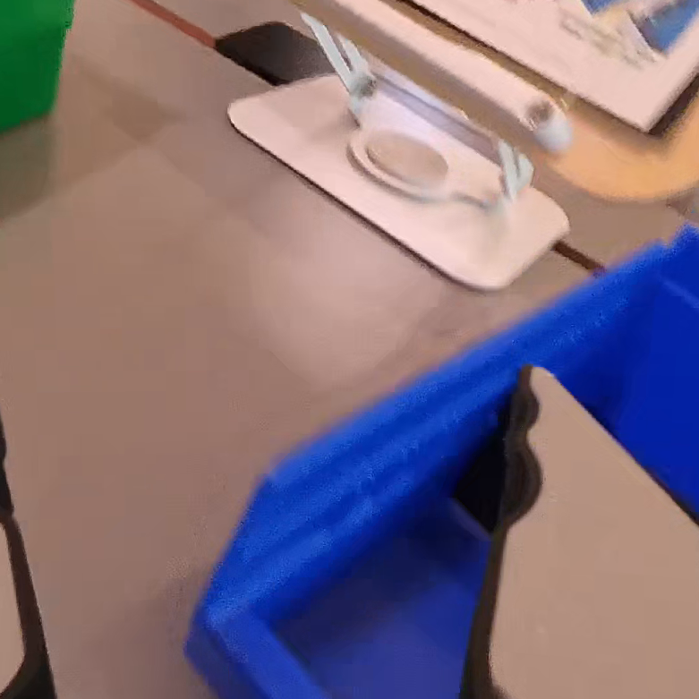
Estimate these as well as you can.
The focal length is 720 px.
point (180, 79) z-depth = 20.9 inches
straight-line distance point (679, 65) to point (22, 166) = 12.9 inches
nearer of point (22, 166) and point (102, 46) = point (22, 166)
